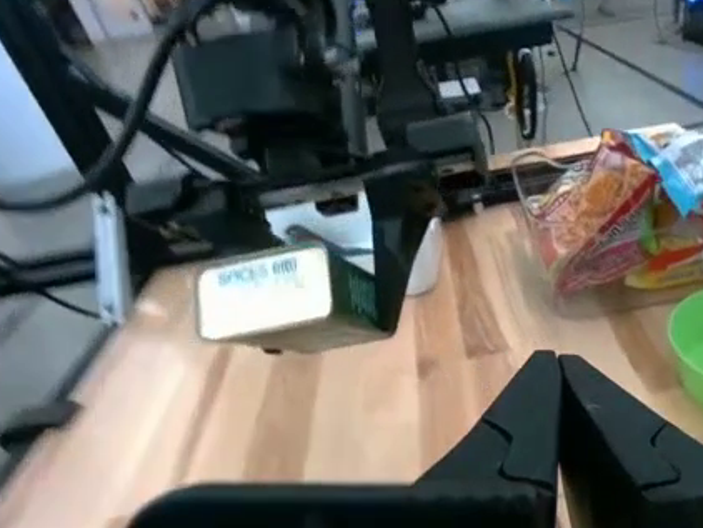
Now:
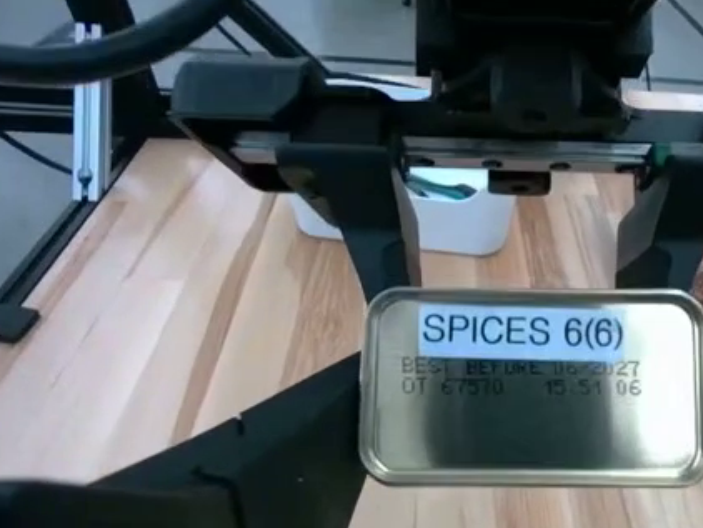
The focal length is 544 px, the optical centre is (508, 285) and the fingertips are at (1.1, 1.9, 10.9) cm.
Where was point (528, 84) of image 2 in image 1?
[285, 158]
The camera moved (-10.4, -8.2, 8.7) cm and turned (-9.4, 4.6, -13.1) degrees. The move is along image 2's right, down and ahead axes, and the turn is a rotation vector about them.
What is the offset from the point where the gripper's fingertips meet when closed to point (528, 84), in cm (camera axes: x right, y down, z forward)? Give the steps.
In image 1: (285, 158)
Lens distortion: small
With the camera's turn undone = (285, 158) rotated by (9.4, -4.6, 13.1) degrees = (266, -6)
Disparity in x = 266 - 528 = -262 px
Pixels from centre = 266 - 508 = -242 px
Depth = (focal length × move right - pixels from centre × move ahead) / disparity = (544 × (-10.4) - (-242) × 8.7) / (-262) = (-5657.6 - (-2105.4)) / (-262) = -3552.2 / (-262) = 13.6 cm
Right of the camera = (x - centre x) × depth / focal length = (528 - 508) × 13.6 / 544 = 0.5 cm
Down from the camera = (y - centre y) × depth / focal length = (84 - 285) × 13.6 / 544 = -5.0 cm
From the fingertips = (right, down, depth) - fingertips = (0.5, -5.0, 13.6) - (1.1, 1.9, 10.9) = (-0.6, -6.9, 2.7) cm
Between the fingers? no
